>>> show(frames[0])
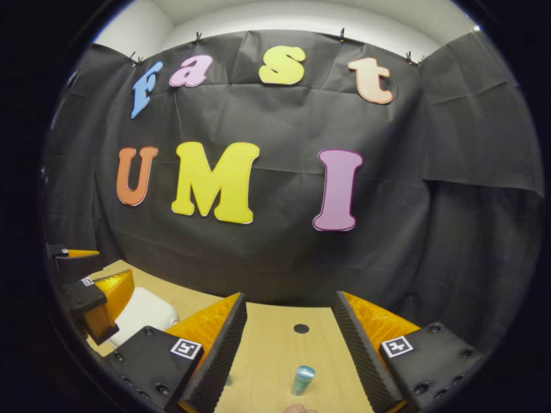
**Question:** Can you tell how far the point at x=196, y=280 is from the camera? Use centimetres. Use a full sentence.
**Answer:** The picture puts the point at x=196, y=280 at a depth of 75.5 cm.

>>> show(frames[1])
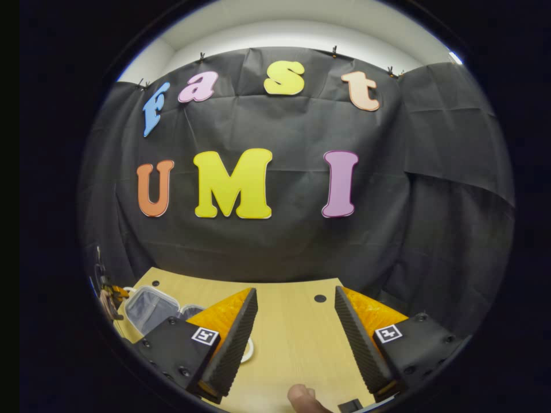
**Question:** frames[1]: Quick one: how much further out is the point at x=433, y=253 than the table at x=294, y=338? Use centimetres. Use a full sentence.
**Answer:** Measured from the camera, the point at x=433, y=253 sits behind the table at x=294, y=338 by 16.8 cm.

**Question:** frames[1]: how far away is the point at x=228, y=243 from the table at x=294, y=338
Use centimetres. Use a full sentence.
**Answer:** distance from the table at x=294, y=338 to the point at x=228, y=243 is roughly 51.0 cm

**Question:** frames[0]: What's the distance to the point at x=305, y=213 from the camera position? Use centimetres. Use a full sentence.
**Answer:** From where the picture was taken, the point at x=305, y=213 is about 69.4 cm away.

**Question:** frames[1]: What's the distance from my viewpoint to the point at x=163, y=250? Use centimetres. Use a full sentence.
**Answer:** The estimated depth of the point at x=163, y=250 from the camera is 77.7 cm.

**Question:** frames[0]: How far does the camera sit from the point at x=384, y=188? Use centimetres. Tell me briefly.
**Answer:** The point at x=384, y=188 is at a depth of 70.2 cm.

